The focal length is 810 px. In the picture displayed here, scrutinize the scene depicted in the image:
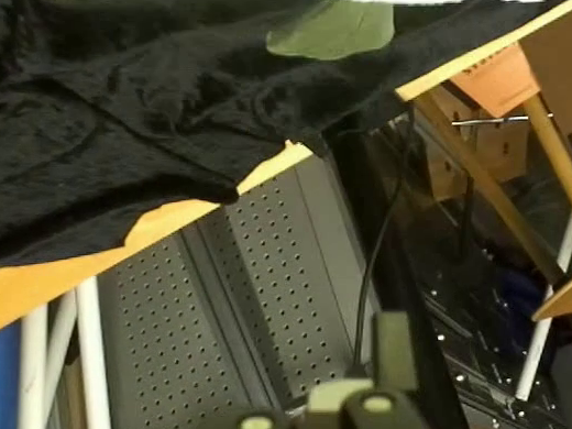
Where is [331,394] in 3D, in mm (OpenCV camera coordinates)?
(8, 30, 133)

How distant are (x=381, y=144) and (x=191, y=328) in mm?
514

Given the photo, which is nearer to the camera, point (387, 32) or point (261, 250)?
point (387, 32)

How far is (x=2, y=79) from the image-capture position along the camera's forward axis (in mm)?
464

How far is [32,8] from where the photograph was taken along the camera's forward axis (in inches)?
16.93

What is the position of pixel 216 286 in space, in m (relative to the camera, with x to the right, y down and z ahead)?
(-0.085, 0.090, 1.009)

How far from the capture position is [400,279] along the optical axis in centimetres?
49.6

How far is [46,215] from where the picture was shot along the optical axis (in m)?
0.579

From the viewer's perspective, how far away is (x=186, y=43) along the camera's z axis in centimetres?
47.2

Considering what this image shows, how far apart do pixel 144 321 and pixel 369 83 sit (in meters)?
0.610

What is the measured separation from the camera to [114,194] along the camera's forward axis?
1.879ft

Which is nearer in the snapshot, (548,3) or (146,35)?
(146,35)

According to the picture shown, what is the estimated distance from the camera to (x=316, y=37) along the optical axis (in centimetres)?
48.5

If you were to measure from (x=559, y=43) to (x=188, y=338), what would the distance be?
0.563m

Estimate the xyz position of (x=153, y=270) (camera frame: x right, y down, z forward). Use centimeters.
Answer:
(-17.1, 7.3, 106.9)

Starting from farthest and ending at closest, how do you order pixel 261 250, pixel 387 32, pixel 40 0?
pixel 261 250, pixel 387 32, pixel 40 0

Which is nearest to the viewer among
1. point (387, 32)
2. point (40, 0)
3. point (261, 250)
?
point (40, 0)

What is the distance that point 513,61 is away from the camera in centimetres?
119.5

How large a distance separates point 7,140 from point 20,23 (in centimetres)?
9.6

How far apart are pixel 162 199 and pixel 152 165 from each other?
2.6 centimetres

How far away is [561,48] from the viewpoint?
2.915 ft

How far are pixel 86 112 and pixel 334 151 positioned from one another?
16.0cm
